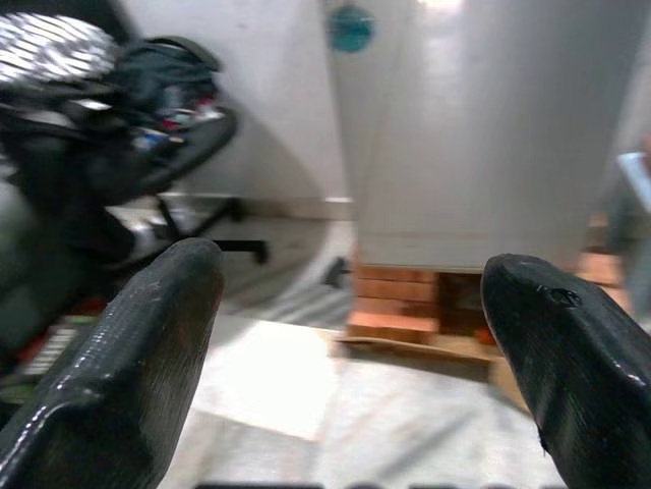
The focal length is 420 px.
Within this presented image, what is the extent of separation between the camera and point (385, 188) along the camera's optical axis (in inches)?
33.49

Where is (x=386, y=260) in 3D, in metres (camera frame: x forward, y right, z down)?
(0.949, 0.138, 0.036)

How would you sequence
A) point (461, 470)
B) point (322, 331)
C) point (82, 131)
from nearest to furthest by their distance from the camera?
1. point (461, 470)
2. point (82, 131)
3. point (322, 331)

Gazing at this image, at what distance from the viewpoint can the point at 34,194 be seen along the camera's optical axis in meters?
0.920

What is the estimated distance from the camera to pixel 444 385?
0.906 metres

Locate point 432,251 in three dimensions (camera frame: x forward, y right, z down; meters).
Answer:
(0.897, 0.232, 0.014)

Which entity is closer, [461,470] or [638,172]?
[461,470]

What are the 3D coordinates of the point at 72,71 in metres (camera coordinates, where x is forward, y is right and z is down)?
(0.966, -0.595, -0.406)

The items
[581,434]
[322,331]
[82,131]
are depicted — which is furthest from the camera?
[322,331]

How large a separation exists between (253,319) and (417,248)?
524 millimetres

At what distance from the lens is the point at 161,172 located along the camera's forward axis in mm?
979

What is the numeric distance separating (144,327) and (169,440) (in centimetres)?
2.4

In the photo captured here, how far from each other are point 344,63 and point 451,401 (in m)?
0.710

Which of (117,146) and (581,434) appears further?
(117,146)

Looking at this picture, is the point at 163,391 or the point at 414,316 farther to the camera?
the point at 414,316

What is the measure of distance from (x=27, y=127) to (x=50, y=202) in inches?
6.35

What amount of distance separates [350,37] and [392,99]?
0.127 metres

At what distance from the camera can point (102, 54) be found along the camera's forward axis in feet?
3.404

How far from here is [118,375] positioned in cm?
5.7

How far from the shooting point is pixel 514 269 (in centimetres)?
8.9

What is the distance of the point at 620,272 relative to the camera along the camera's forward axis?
97.2 centimetres

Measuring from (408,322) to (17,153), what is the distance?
934mm

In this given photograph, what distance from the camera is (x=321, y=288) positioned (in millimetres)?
1217
